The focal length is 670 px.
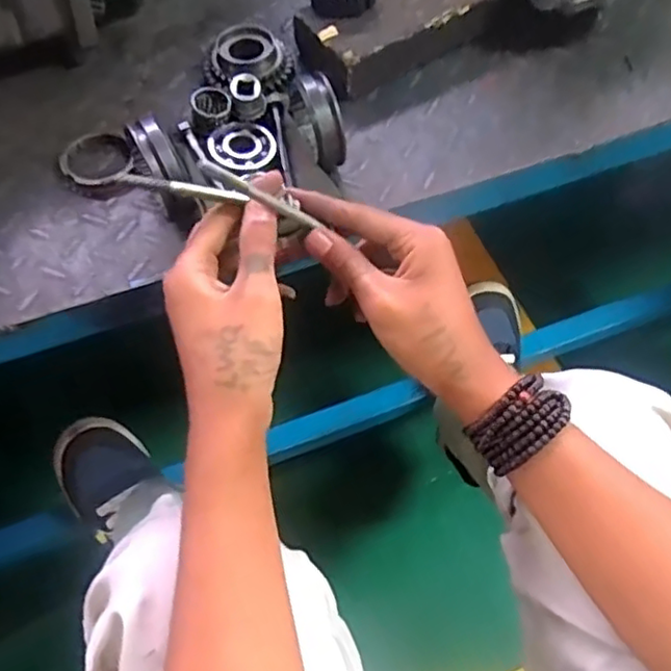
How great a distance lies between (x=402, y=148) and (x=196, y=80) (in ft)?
0.652

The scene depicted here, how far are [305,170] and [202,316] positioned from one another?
200 millimetres

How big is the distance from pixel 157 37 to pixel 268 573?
20.43 inches

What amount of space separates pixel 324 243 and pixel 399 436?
0.534m

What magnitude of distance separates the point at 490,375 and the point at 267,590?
180 millimetres

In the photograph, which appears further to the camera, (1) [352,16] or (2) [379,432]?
(2) [379,432]

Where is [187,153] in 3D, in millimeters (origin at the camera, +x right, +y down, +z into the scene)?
(-115, -142, 541)

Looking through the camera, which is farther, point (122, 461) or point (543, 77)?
point (122, 461)

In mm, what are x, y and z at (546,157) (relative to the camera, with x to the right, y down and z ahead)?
(182, -152, 572)

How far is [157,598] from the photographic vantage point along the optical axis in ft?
1.238

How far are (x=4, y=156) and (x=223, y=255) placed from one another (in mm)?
270

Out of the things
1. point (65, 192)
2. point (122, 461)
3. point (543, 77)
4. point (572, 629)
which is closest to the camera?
point (572, 629)

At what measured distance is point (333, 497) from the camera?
0.896m

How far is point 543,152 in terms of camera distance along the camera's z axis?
0.574 metres

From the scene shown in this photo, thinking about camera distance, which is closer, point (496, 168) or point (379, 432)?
point (496, 168)

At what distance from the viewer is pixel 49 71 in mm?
629

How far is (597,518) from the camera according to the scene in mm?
369

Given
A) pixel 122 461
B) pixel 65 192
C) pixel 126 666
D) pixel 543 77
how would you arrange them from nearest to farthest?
pixel 126 666 → pixel 65 192 → pixel 543 77 → pixel 122 461

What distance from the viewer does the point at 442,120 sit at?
59.5 cm

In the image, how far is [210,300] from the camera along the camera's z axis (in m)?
0.384

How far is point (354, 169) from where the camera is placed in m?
0.565

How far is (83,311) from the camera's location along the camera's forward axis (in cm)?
50.8

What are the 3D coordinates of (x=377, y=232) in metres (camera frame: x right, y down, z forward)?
(0.026, -0.063, 0.416)
